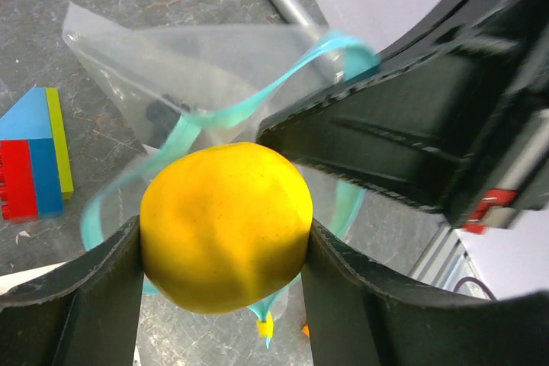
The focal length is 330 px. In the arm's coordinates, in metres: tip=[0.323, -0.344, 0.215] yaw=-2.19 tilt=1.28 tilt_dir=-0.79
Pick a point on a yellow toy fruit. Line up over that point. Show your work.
Yellow toy fruit: pixel (226, 225)
Going straight down, the gripper lands at: (226, 225)
Gap right in the picture ≈ -0.019 m
Gap up in the picture ≈ -0.008 m
Picture right, in the arm's axes = (cos(yaw), sin(yaw)) = (cos(-2.19), sin(-2.19)) = (-0.580, -0.814)
Picture up, in the arm's axes = (-sin(yaw), cos(yaw)) = (0.814, -0.580)
Move = gap right × picture right + gap up × picture up = -0.019 × (-0.580, -0.814) + (-0.008) × (0.814, -0.580) = (0.005, 0.020) m
Target = tip + move = (0.323, -0.344) + (0.005, 0.020) = (0.328, -0.324) m
Length of the move = √(0.005² + 0.020²) = 0.021 m
Already lined up (within 0.02 m)? 0.021 ≥ 0.02, so no
